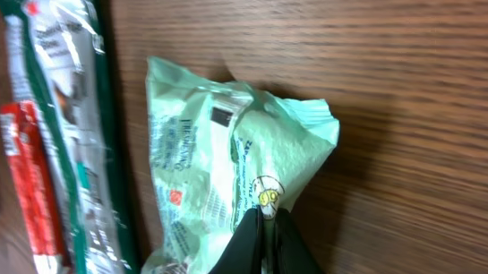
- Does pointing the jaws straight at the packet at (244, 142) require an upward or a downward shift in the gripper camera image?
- up
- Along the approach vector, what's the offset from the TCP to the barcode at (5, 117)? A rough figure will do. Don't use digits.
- one hundred twenty-eight millimetres
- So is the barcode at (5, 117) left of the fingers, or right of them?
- left
